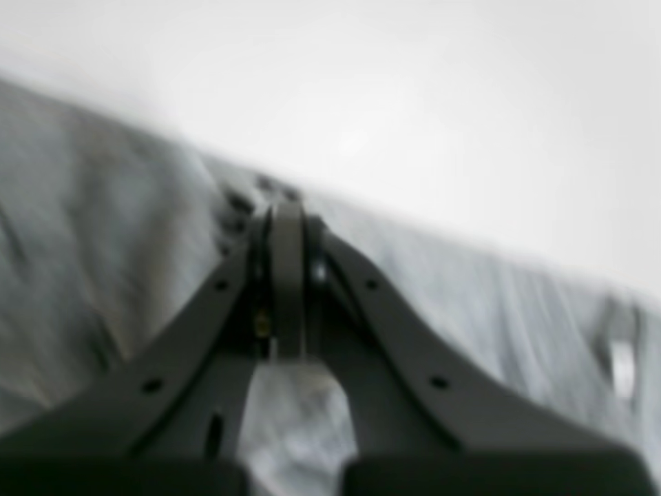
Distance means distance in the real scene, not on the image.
The segment joining the point at (617, 138) and the point at (517, 326) has a length of 4.9 in.
The z-distance from the camera to the point at (463, 197) is 8.2 in.
The point at (609, 113) lies at roughly 9.0 in from the camera.
In this photo, of the point at (447, 380) and the point at (387, 30), the one closer to the camera is the point at (447, 380).
